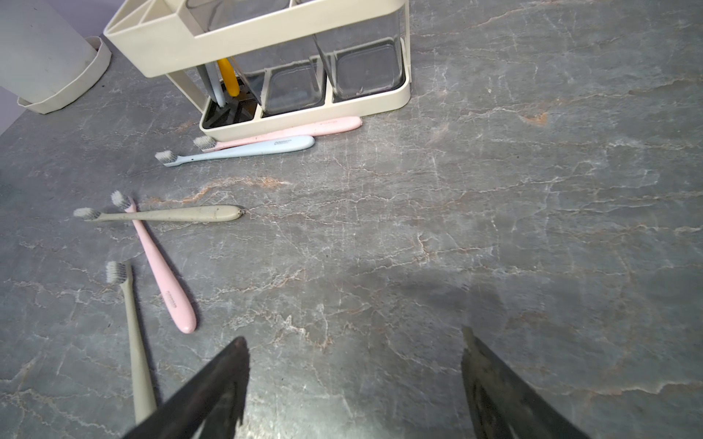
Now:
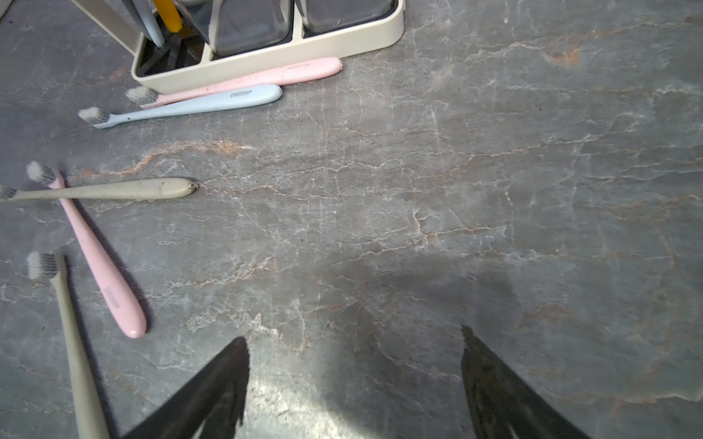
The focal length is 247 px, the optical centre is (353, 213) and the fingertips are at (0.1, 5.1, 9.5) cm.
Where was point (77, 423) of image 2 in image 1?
[134, 407]
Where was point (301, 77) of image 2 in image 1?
[330, 130]
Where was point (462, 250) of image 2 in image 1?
[458, 265]
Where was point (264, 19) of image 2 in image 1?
[304, 88]
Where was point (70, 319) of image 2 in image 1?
[133, 318]
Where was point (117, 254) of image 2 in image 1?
[175, 266]
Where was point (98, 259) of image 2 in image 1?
[160, 268]
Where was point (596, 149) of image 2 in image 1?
[563, 188]
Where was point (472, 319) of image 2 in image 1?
[467, 322]
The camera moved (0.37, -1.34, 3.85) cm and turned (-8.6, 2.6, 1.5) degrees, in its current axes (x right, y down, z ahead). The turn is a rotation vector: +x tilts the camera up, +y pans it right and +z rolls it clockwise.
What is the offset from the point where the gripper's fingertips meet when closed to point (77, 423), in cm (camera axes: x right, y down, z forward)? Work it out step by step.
Match in image 1: (134, 407)
Lens distortion: small
Without the rotation = (134, 407) rotated by (8.6, -2.6, -1.5) degrees = (141, 364)
Shift in x = 141 - 77 = 64 px
Pixels from centre = 141 - 353 = -212 px
Depth = (focal length * move right - pixels from centre * move ahead) / shift = (247 * 0.37 - (-212) * 3.85) / 64 = (91.39 - (-816.2)) / 64 = 907.59 / 64 = 14.2 cm
Right of the camera ~ -15.9 cm
Down from the camera ~ 11.3 cm
From the fingertips = (right, down, depth) - fingertips = (-15.9, 11.3, 14.2) - (0.1, 5.1, 9.5) = (-16.0, 6.2, 4.7) cm
Would closing now pinch that exact spot? no
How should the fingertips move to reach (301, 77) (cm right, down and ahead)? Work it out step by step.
Match in image 1: (330, 130)
Lens distortion: small
Without the rotation = (330, 130) rotated by (8.6, -2.6, -1.5) degrees = (314, 86)
Shift in x = 314 - 301 = 13 px
Pixels from centre = 314 - 353 = -39 px
Depth = (focal length * move right - pixels from centre * move ahead) / shift = (247 * 0.37 - (-39) * 3.85) / 13 = (91.39 - (-150.15)) / 13 = 241.54 / 13 = 18.6 cm
Right of the camera ~ -3.9 cm
Down from the camera ~ -9.6 cm
From the fingertips = (right, down, depth) - fingertips = (-3.9, -9.6, 18.6) - (0.1, 5.1, 9.5) = (-4.0, -14.7, 9.1) cm
Would closing now pinch that exact spot? no
